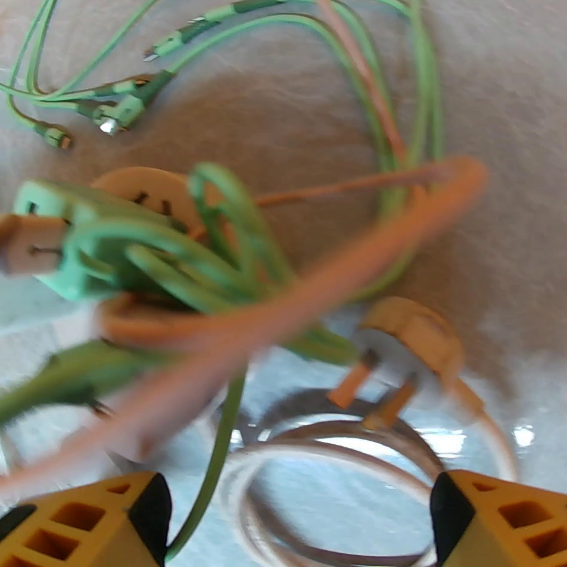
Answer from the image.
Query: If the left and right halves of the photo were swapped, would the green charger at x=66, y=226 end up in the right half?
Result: yes
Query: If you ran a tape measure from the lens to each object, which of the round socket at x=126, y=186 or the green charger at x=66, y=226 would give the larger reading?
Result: the round socket
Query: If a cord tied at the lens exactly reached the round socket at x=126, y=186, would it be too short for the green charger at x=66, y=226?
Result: no
